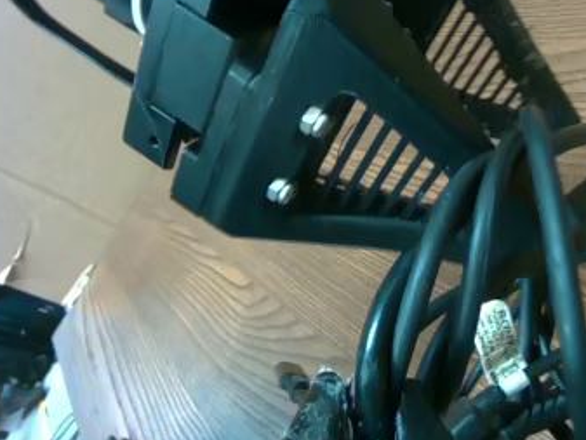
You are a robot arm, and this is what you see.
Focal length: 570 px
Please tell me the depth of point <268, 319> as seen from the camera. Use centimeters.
about 51.3 cm
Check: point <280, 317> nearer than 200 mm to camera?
nope
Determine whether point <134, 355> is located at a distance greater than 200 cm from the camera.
nope
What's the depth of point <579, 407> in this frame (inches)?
about 3.3 in
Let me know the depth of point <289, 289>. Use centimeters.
about 50.9 cm
